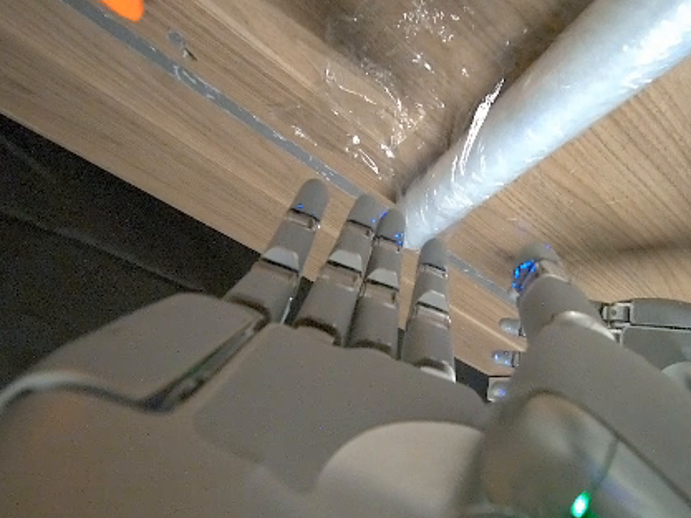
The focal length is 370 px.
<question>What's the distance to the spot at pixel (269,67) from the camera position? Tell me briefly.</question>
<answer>Somewhere near 286 millimetres.</answer>
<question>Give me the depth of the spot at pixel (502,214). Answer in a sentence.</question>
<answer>Its depth is about 317 millimetres.</answer>
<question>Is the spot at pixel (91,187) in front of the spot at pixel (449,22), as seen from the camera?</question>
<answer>No.</answer>
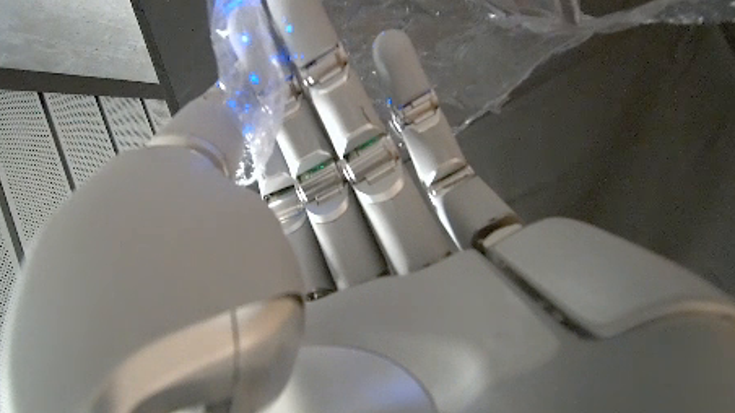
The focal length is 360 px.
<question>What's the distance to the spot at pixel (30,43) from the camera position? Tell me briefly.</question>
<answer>Somewhere near 993 millimetres.</answer>
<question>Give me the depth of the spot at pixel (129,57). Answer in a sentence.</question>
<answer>Its depth is about 1300 millimetres.</answer>
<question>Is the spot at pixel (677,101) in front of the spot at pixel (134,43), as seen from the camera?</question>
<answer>Yes.</answer>
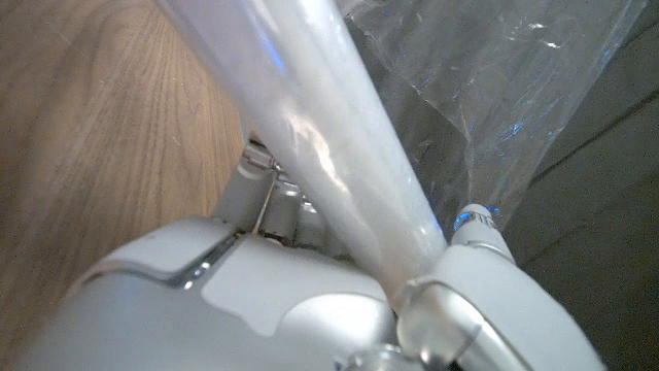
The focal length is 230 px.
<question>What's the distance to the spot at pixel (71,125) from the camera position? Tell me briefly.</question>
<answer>Somewhere near 125 millimetres.</answer>
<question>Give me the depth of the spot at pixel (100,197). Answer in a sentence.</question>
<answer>Its depth is about 118 millimetres.</answer>
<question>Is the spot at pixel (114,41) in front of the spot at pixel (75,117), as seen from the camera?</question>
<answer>No.</answer>
